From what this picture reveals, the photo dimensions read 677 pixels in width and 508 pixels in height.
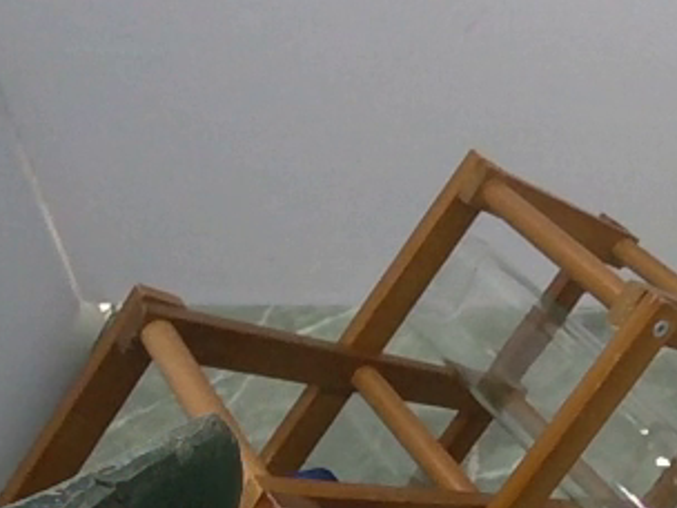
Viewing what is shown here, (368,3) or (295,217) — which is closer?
(368,3)

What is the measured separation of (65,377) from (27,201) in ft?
0.437

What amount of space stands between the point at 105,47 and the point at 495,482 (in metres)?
0.368

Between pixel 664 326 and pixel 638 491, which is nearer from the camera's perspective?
pixel 664 326

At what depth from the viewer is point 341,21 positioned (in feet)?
2.007

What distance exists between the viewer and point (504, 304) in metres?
0.491

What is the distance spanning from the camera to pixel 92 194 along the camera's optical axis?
73.8cm

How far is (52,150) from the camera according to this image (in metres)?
0.722

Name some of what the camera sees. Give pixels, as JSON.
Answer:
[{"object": "clear bottle", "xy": [611, 453]}]

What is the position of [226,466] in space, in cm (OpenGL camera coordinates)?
(-1.6, -3.2, -14.7)

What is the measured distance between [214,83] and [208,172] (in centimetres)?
7.0

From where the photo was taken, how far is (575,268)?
1.246 feet

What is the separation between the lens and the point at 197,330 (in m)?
0.399

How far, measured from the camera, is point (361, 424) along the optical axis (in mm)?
496

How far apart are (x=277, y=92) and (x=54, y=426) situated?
0.307 m

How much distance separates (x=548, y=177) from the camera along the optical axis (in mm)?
640

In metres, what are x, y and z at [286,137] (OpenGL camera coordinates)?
(-0.031, 0.077, -0.672)
